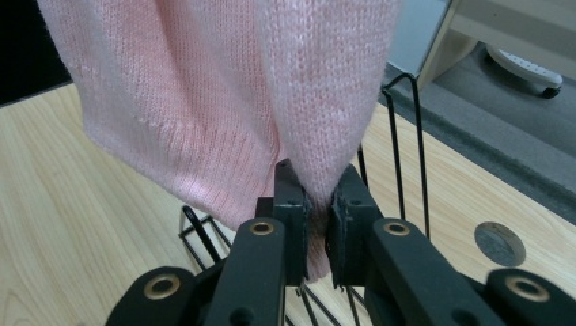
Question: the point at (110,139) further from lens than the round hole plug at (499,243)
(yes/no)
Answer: no

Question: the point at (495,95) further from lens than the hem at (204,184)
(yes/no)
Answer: yes

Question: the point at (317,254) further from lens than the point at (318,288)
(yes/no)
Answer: no

